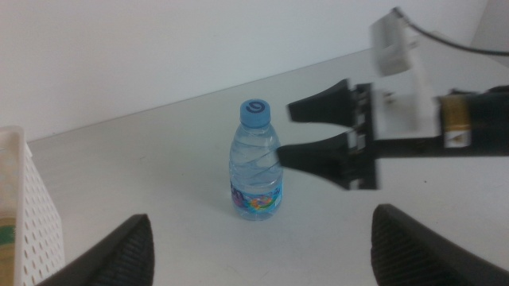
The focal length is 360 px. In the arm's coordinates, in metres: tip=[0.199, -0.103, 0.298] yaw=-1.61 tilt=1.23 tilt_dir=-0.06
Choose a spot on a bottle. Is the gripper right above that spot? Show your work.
Bottle: at (256, 166)
Spot straight below the gripper: below the picture
Offset right in the picture ≈ 0.003 m
Offset up in the picture ≈ 0.221 m
Picture right, in the arm's axes = (cos(yaw), sin(yaw)) = (cos(-1.61), sin(-1.61)) = (-0.039, -0.999)
Picture up, in the arm's axes = (-sin(yaw), cos(yaw)) = (0.999, -0.039)
Move = offset right × picture right + offset up × picture up = 0.003 × (-0.039, -0.999) + 0.221 × (0.999, -0.039) = (0.221, -0.012) m
New position = tip + move = (0.199, -0.103) + (0.221, -0.012) = (0.420, -0.115) m
Distance to move = √(0.221² + (-0.012)²) = 0.221 m
Lined up (within 0.02 m)? 0.221 ≥ 0.02, so no
